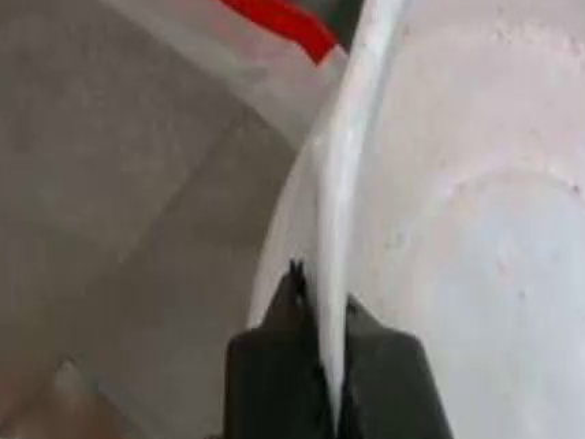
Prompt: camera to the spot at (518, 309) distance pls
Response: Around 0.18 meters

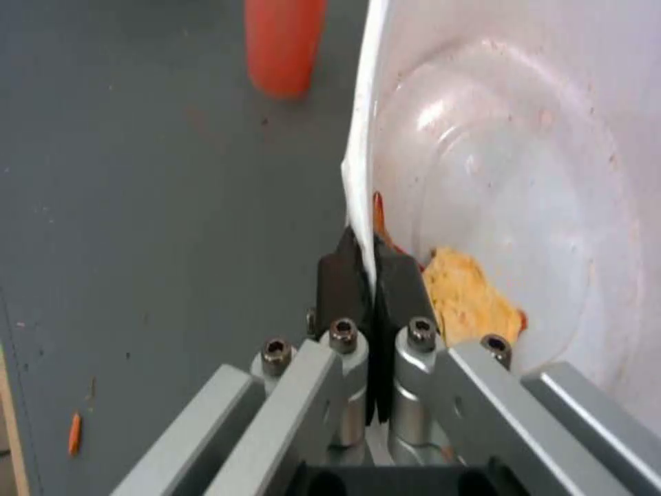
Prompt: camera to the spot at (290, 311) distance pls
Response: Around 0.22 meters

